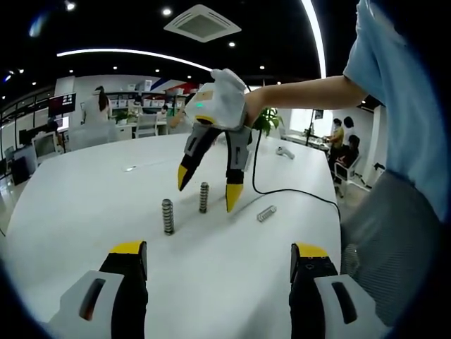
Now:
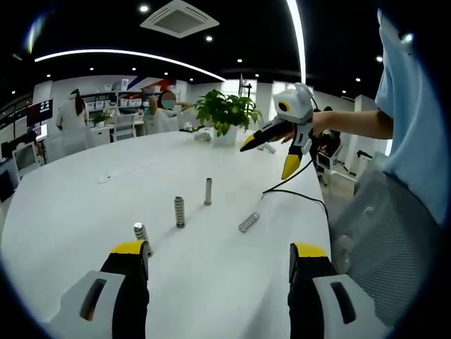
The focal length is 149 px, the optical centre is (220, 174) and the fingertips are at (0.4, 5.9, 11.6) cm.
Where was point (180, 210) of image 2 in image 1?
[204, 195]
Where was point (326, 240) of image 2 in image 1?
[337, 240]
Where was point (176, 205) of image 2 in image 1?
[201, 190]
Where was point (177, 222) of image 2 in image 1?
[199, 208]
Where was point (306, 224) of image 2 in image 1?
[318, 225]
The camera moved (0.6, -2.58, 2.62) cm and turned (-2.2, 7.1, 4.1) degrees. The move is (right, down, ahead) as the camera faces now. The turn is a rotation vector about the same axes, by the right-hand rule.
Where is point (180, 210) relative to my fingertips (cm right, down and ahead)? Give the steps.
Match in image 1: (204, 195)
Lens distortion: small
With the camera's turn undone = (204, 195) rotated by (2.2, -7.1, -4.1) degrees = (186, 191)
Shift in y = 191 − 210 = -19 px
Pixels from centre = 191 − 174 = 17 px
Depth = (focal length × move down − pixels from centre × move ahead) / shift = (149 × (-2.58) − 17 × 2.62) / (-19) = (-384.42 − 44.54) / (-19) = -428.96 / (-19) = 22.6 cm
Right of the camera ≈ -6.5 cm
Down from the camera ≈ 5.6 cm
From the fingertips = (right, down, depth) − fingertips = (-6.5, 5.6, 22.6) − (0.4, 5.9, 11.6) = (-6.9, -0.3, 11.0) cm
Between the fingers? no
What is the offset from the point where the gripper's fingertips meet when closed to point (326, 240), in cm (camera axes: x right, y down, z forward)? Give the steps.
Match in image 1: (337, 240)
Lens distortion: too large to triangulate
Depth ≈ 21.3 cm
Right of the camera ≈ 20.4 cm
Down from the camera ≈ 12.7 cm
From the fingertips = (right, down, depth) − fingertips = (20.4, 12.7, 21.3) − (0.4, 5.9, 11.6) = (20.0, 6.8, 9.7) cm
Between the fingers? no
